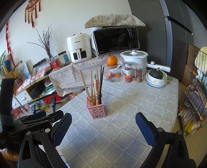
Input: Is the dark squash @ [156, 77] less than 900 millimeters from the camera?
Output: Yes
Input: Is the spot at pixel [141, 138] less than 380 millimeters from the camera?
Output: Yes
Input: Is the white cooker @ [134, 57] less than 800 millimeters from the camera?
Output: Yes
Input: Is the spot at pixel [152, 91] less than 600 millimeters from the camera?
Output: Yes
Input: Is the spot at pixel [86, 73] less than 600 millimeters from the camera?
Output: No
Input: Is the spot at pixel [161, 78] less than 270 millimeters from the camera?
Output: No
